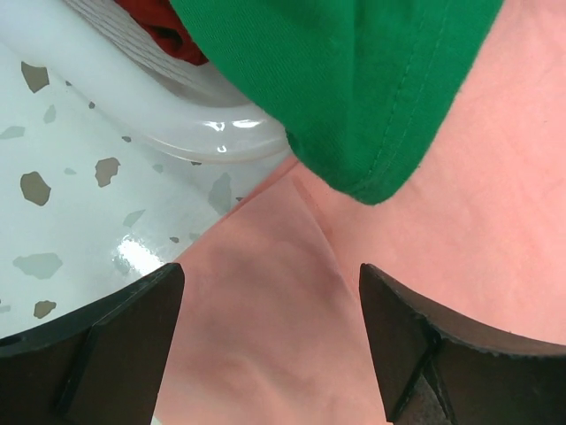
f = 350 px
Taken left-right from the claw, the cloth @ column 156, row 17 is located 5 cm left.
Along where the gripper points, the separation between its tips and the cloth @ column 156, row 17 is 8 cm.
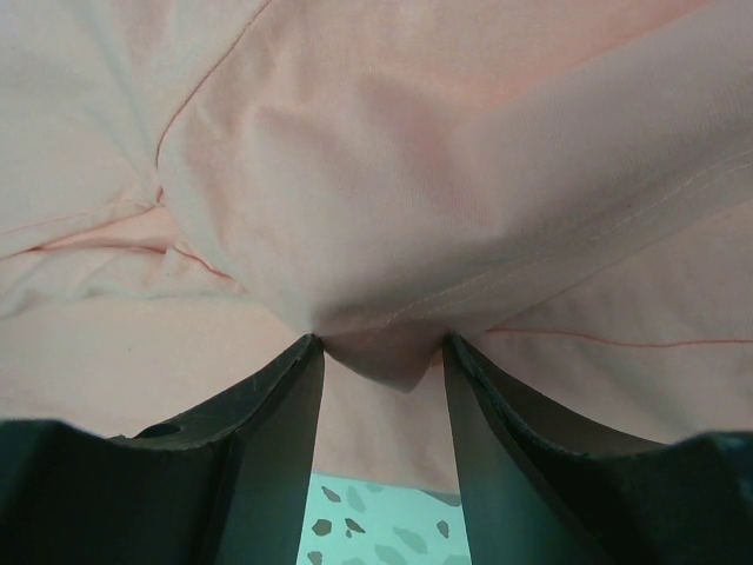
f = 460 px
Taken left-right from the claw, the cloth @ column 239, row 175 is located 5 cm left.
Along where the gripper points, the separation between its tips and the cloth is 4 cm.
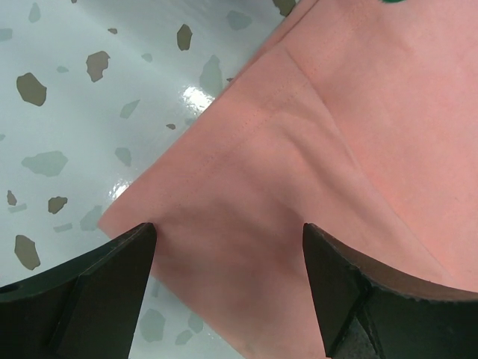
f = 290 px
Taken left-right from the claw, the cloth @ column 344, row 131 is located 7 cm right.
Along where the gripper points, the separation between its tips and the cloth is 5 cm.
